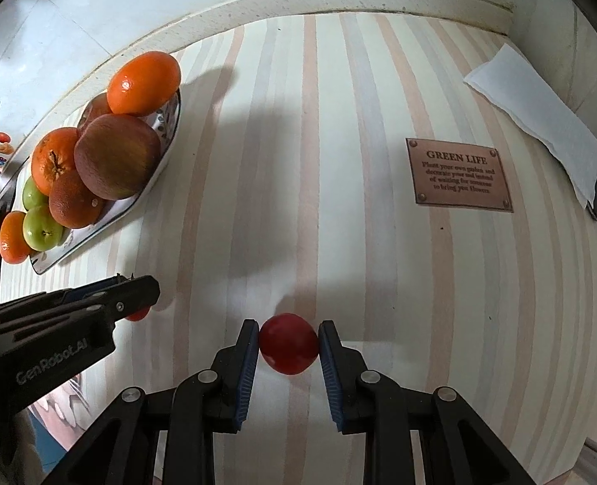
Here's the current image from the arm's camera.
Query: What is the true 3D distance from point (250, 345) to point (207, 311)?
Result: Roughly 7.3 cm.
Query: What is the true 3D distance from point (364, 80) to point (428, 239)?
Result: Roughly 13.4 cm.
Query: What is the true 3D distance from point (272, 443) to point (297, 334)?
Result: Roughly 8.7 cm.
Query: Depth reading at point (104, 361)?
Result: Roughly 16.2 cm.
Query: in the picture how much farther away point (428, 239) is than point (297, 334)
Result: Roughly 2.9 cm.
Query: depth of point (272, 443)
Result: Roughly 12.3 cm.
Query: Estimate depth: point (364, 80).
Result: Roughly 17.2 cm.
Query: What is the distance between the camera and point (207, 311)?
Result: Roughly 15.2 cm.
